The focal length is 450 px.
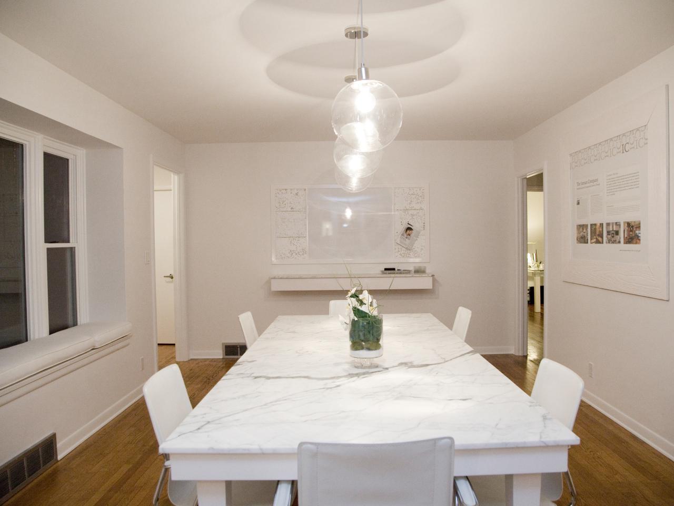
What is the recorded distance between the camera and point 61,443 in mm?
2887

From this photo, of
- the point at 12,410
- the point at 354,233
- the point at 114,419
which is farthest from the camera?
the point at 354,233

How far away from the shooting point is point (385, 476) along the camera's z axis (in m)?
1.13

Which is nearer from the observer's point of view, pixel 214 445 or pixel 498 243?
pixel 214 445

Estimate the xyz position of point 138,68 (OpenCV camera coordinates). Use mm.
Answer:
(-1284, -1192, 2924)

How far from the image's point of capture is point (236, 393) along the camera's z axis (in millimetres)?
1778

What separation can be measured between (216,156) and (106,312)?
2.24m

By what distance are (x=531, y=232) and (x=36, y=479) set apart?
955cm

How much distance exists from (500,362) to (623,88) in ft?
9.51

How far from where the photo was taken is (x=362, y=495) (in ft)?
3.74

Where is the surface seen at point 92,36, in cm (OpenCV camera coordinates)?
(-133, -117, 245)

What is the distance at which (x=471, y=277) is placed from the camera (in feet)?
17.2

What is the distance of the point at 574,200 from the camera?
379 centimetres

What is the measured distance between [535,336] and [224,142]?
15.8 ft

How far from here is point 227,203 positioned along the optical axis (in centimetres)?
523

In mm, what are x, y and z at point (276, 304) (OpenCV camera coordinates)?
(-704, 600, 5223)

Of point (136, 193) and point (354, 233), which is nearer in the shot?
point (136, 193)

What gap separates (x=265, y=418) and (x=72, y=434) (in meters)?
2.22

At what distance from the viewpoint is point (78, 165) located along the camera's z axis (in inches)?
143

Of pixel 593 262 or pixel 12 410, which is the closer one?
pixel 12 410

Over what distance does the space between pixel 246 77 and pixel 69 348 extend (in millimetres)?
2141

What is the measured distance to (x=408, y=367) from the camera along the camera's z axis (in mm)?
2094

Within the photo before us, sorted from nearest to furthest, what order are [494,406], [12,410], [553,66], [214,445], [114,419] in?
[214,445]
[494,406]
[12,410]
[553,66]
[114,419]
